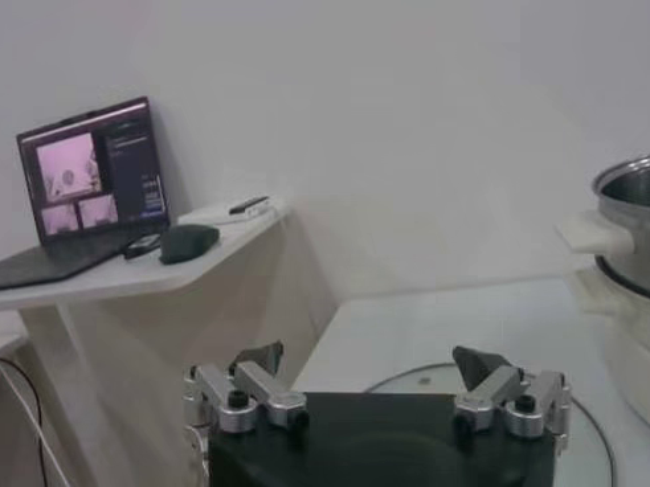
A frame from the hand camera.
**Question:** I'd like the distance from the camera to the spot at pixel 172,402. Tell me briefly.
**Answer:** Maybe 108.4cm.

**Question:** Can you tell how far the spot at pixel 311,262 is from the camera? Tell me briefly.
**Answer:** About 84.8cm from the camera.

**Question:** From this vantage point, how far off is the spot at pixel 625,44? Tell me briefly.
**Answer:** Estimated at 59.2cm.

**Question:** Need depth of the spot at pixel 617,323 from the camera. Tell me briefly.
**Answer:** 37.9cm or so.

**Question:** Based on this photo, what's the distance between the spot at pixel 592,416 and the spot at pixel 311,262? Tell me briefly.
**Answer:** Roughly 53.9cm in a straight line.

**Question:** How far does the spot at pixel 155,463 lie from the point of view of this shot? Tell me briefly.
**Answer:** About 117.6cm.

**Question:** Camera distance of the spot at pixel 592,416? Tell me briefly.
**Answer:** 41.7cm from the camera.

